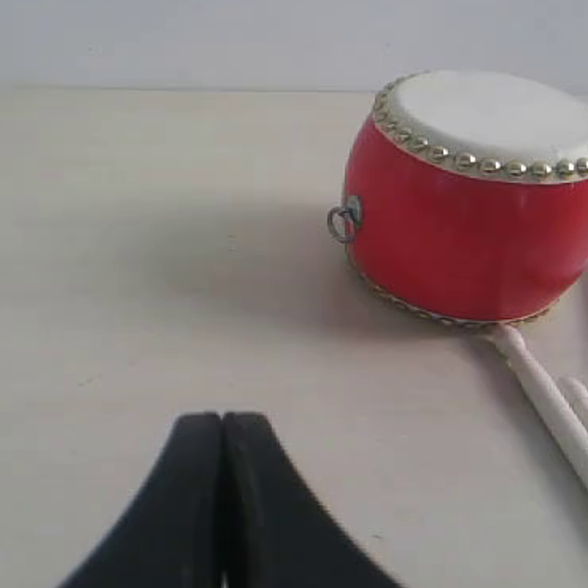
Q1. Determine how far the end effector tips are from the drum.
A1. Approximately 11.3 inches.

